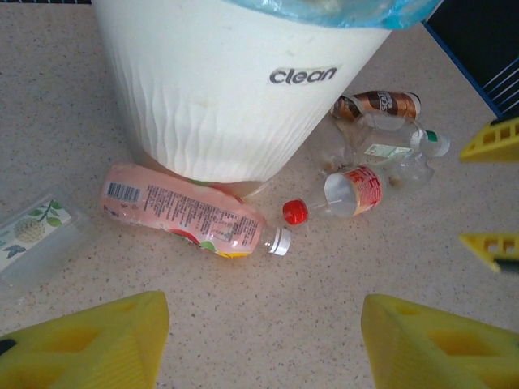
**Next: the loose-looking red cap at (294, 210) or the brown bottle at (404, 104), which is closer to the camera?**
loose-looking red cap

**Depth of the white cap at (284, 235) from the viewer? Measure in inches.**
13.8

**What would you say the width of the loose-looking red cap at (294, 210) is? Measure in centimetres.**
2.9

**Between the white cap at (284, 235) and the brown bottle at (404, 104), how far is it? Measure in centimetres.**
31.8

